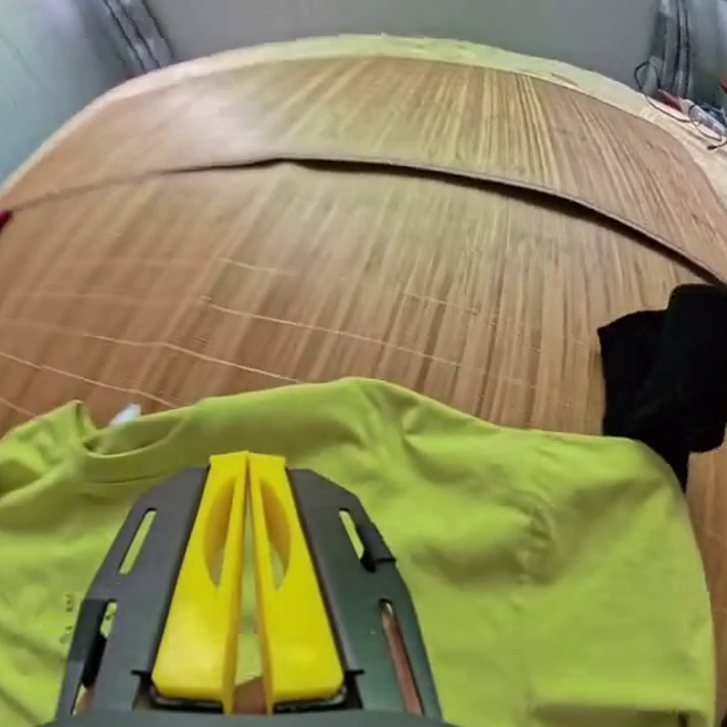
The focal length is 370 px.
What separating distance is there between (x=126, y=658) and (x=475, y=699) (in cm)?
21.2

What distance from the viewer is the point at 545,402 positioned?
27.8cm

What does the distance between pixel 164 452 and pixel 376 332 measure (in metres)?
0.195

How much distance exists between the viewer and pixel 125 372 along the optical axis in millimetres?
314

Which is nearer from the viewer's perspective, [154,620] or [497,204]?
[154,620]

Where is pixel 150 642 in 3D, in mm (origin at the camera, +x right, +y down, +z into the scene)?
(-36, 49, 45)

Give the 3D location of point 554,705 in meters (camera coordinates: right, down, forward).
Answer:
(0.123, 0.166, 0.136)

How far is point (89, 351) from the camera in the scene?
33.6 cm

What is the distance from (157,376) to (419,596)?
28.4 cm

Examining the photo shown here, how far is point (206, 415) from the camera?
24.9 centimetres

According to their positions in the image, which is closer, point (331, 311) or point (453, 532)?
point (453, 532)

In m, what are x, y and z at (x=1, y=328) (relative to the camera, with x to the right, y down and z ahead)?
(-0.526, -0.098, 0.392)

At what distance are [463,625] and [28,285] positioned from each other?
0.700 m

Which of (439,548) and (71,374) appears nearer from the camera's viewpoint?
(439,548)

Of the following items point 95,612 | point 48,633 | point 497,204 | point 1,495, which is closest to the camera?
point 95,612

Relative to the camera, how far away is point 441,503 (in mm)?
228

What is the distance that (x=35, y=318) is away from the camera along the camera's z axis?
15.19 inches

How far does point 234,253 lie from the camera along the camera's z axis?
1.270 ft

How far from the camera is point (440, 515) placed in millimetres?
222

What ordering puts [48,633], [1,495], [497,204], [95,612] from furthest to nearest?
1. [497,204]
2. [1,495]
3. [48,633]
4. [95,612]

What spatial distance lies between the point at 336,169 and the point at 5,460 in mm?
512

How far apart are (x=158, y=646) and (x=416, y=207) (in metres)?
0.434

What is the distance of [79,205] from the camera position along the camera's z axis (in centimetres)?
53.8
